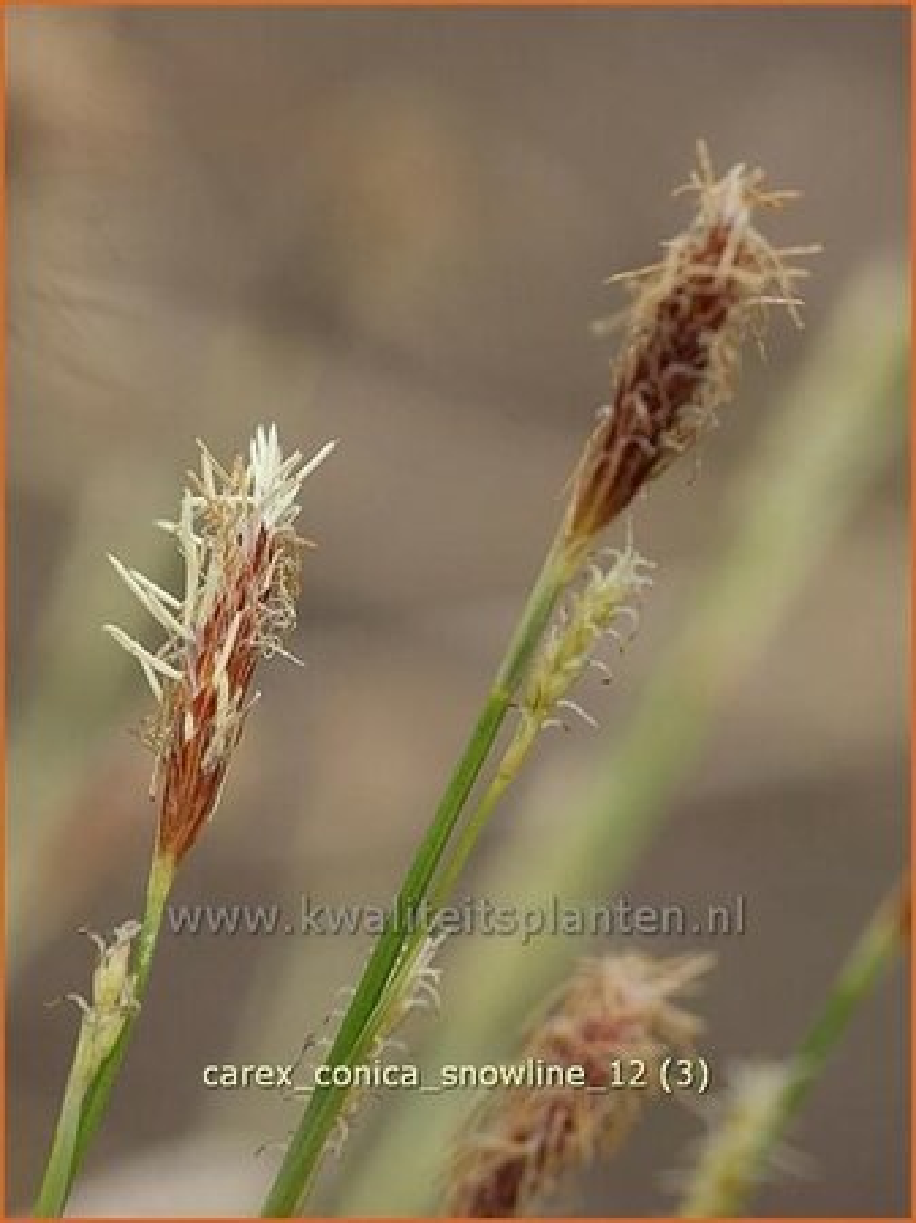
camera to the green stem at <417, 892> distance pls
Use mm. 162 millimeters
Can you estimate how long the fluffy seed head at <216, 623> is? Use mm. 20 millimeters
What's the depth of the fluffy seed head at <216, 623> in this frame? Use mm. 165 millimeters
